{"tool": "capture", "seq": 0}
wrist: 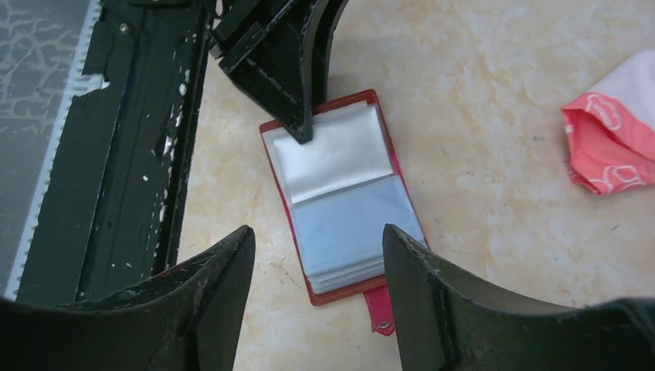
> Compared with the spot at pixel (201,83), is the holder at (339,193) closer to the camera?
yep
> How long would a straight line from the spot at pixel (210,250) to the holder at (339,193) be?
17.1cm
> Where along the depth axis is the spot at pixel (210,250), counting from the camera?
11.1cm
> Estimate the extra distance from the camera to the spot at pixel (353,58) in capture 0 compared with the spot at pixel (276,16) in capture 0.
11.3cm
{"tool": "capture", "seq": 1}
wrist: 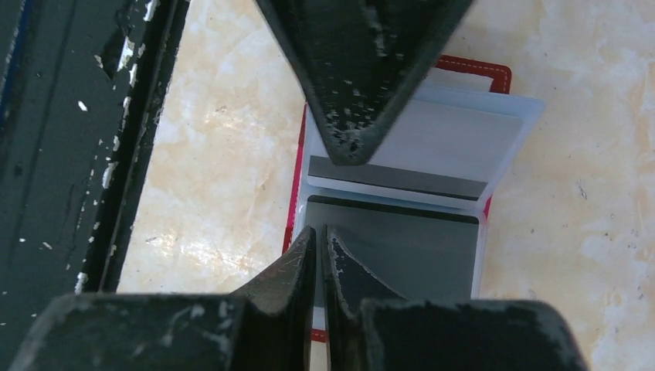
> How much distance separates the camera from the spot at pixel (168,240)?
18.2cm
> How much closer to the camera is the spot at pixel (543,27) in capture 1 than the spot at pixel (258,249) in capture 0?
10.8cm
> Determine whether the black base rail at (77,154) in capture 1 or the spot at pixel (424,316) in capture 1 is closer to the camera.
the spot at pixel (424,316) in capture 1
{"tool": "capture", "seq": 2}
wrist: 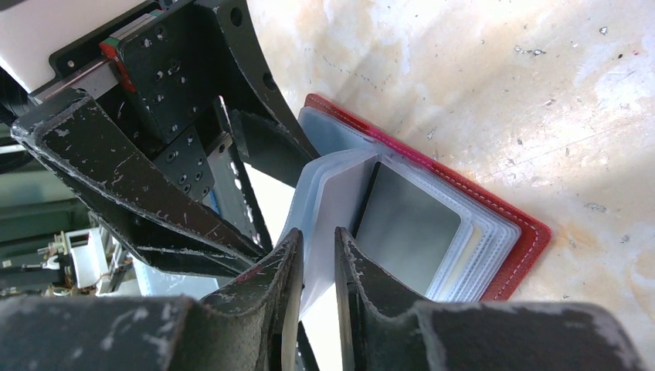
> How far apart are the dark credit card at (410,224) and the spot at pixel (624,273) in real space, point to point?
7.9cm
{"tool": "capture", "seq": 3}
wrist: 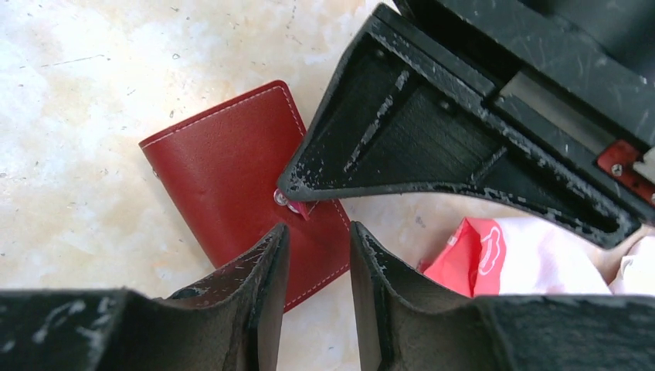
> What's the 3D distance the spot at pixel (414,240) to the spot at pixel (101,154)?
19.0cm
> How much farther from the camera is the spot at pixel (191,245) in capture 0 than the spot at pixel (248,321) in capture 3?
21.9cm
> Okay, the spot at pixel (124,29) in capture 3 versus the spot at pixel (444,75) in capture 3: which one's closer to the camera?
the spot at pixel (444,75) in capture 3
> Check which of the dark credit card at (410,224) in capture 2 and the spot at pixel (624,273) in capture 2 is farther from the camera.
the dark credit card at (410,224) in capture 2
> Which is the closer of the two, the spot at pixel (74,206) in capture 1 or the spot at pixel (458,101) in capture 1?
the spot at pixel (458,101) in capture 1
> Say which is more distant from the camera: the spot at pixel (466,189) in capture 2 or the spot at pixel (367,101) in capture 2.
the spot at pixel (367,101) in capture 2
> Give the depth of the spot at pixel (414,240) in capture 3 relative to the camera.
23.2cm
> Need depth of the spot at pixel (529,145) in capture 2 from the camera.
13.1cm
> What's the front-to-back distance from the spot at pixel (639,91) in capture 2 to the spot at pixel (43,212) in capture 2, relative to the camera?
421.5cm
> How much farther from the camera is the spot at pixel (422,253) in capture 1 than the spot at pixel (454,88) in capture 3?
6.7cm
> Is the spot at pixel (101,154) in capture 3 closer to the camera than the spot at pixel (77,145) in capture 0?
yep
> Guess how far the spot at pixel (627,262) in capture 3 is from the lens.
30.1cm
